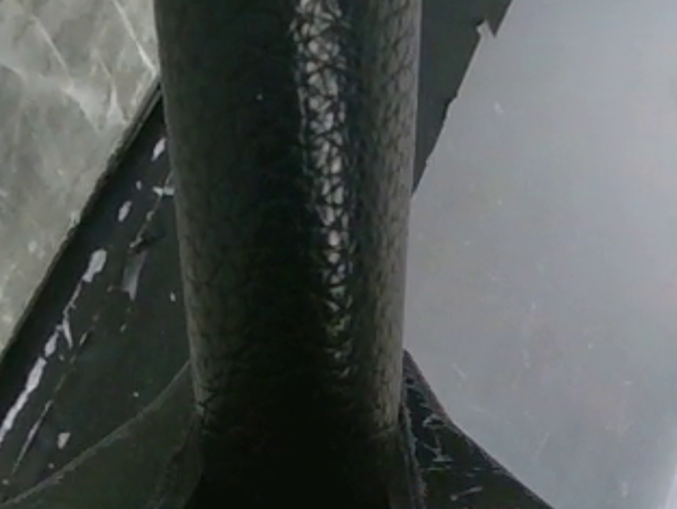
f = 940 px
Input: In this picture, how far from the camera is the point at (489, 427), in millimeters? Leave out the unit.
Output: 449
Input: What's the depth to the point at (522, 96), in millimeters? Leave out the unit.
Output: 437
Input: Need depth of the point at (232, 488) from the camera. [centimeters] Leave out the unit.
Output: 8.6
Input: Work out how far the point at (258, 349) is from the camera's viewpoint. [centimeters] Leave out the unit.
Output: 7.9
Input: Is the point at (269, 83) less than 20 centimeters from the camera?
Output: yes
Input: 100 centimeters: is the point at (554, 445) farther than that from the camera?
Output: no
